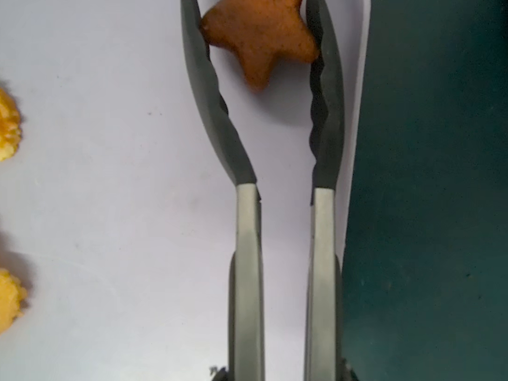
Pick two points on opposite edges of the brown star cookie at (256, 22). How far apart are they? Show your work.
Physical size: about 4.6 cm
Edges: (206, 11), (313, 36)
Apparent size = sqrt((313 - 206)^2 + (36 - 11)^2) = 110 px
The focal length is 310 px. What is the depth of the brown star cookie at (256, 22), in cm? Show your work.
Depth = focal length * physical size / apparent size = 310 * 4.6 / 110 = 13.0 cm
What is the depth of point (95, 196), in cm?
15.9
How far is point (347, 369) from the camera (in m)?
0.079
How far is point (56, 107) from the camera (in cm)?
15.8
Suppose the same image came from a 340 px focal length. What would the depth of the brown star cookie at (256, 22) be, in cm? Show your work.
Depth = focal length * physical size / apparent size = 340 * 4.6 / 110 = 14.2 cm
